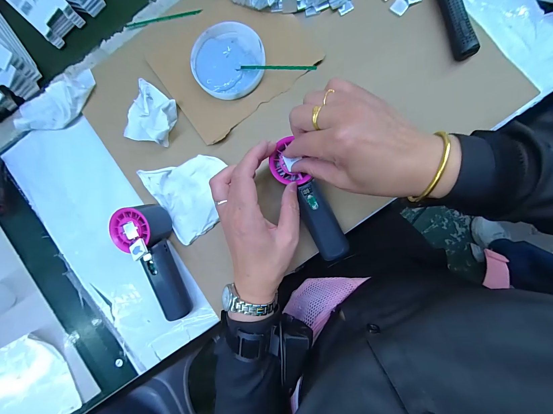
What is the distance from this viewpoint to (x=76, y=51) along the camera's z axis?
0.41 meters

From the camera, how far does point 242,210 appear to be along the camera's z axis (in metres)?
0.24

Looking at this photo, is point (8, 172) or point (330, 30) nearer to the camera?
point (330, 30)

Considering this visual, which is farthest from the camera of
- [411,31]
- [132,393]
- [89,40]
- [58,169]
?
[132,393]

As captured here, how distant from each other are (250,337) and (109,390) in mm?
258

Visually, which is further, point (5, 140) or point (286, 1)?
point (5, 140)

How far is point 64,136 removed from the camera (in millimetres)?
373

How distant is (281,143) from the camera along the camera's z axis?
292mm

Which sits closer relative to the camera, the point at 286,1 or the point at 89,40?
the point at 286,1

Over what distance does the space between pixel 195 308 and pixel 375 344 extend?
0.807 feet

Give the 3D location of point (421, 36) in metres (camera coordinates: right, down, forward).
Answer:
(0.195, -0.230, 0.339)

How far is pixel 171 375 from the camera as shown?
69.1 centimetres

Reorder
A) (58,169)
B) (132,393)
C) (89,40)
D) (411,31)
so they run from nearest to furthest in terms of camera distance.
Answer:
1. (411,31)
2. (58,169)
3. (89,40)
4. (132,393)

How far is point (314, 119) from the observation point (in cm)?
22.2

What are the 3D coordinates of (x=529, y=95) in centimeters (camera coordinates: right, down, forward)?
(32.6, -14.4, 32.4)

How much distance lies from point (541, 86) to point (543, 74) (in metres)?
0.02

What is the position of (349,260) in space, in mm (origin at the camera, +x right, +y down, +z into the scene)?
(130, 96, 447)

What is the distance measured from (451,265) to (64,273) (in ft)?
3.92

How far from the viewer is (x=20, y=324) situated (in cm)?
37.4

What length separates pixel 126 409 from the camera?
1.866 ft

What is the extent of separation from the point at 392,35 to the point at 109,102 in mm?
413

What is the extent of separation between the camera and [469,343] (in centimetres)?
16.8

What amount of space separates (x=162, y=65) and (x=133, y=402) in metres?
0.72
